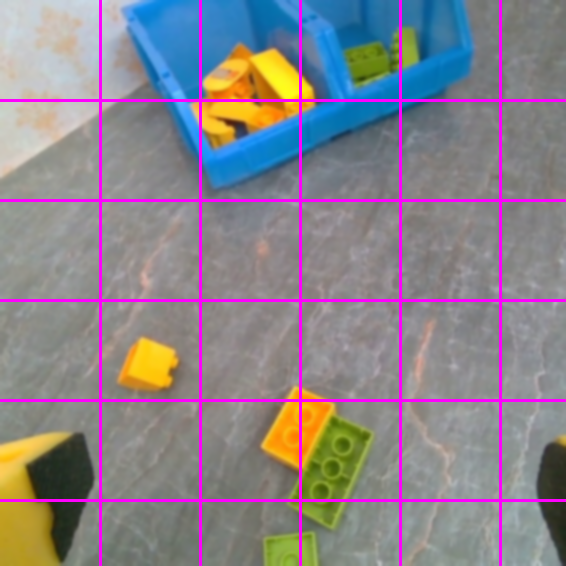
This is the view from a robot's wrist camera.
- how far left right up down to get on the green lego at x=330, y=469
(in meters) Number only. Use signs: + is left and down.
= [-0.011, 0.167]
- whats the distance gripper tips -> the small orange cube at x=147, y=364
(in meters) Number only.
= 0.288
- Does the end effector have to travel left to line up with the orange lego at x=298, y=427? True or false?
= True.
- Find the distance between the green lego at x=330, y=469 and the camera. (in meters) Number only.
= 0.300
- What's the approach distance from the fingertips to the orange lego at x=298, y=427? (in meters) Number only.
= 0.172
